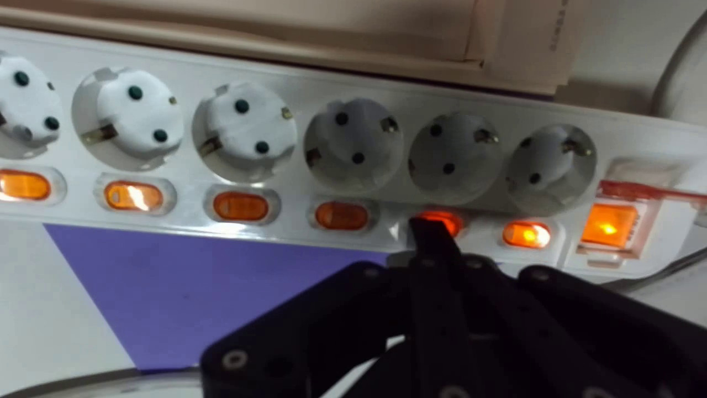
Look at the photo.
Estimate depth: the surface at 111,48. Report lengths in centimeters.
14.1 cm.
Estimate depth: the lit switch seen at 450,220. Report lengths in centimeters.
17.5 cm.
Estimate depth: the surface at 440,78. Report lengths in centimeters.
16.2 cm.
Estimate depth: the surface at 675,17. Report lengths in centimeters.
19.3 cm.
Estimate depth: the surface at 511,281. Report lengths in centimeters.
12.3 cm.
Estimate depth: the surface at 242,276. Report lengths in centimeters.
21.5 cm.
Let me know the depth of the surface at 637,140. Report lengths in centimeters.
16.8 cm.
